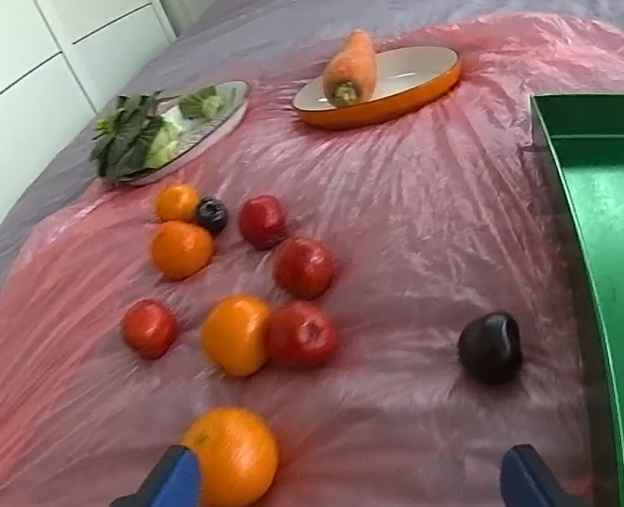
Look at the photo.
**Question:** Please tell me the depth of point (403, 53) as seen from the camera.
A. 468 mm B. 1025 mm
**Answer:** A.

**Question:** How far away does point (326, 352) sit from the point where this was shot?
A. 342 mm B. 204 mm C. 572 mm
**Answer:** B.

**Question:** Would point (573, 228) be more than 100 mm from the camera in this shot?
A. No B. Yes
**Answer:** B.

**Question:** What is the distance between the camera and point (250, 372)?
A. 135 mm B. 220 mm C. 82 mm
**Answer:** B.

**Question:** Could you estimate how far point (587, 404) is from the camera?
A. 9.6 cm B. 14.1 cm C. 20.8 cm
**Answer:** B.

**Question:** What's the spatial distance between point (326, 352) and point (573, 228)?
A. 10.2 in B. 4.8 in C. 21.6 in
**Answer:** B.

